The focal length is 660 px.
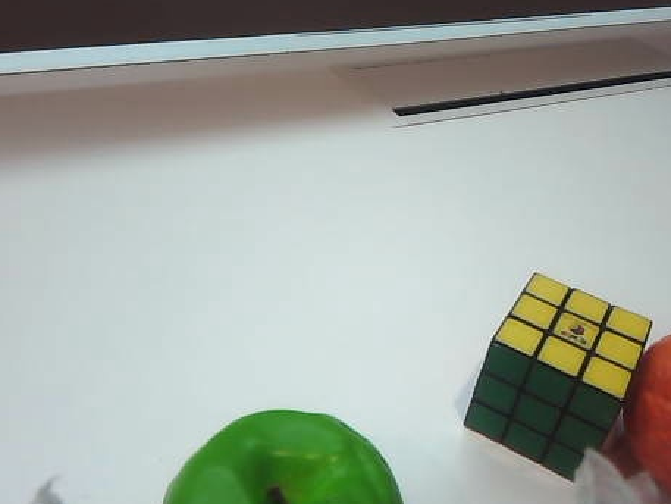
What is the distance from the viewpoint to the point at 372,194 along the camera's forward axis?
0.454 metres

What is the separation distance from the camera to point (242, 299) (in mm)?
362

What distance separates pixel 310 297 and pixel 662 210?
10.97 inches

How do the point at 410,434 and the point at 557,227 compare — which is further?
the point at 557,227

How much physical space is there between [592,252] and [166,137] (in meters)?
0.304

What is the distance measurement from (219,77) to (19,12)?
14.8 centimetres

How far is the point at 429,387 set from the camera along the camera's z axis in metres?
0.324

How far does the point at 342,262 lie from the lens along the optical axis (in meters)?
0.395

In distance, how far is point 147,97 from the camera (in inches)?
20.81

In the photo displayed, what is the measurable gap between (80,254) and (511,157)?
31.6cm

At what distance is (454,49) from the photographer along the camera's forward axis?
0.677 m

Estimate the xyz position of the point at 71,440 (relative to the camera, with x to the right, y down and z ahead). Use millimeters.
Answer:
(-109, 78, 286)

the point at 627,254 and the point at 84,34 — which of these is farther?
the point at 84,34

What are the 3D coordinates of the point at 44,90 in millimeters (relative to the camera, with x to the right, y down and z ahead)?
(-216, -120, 521)

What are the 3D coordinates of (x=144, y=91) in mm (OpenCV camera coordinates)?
(-148, -125, 537)

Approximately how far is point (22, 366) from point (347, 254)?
0.179 m

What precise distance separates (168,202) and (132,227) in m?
0.032

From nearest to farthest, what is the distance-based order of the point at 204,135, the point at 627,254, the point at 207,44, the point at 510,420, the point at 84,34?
1. the point at 510,420
2. the point at 627,254
3. the point at 204,135
4. the point at 84,34
5. the point at 207,44

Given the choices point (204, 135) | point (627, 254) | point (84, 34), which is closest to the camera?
point (627, 254)

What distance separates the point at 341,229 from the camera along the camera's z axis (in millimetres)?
419

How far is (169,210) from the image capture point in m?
0.419

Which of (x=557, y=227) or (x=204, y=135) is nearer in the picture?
(x=557, y=227)

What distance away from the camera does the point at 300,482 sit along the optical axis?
204 mm
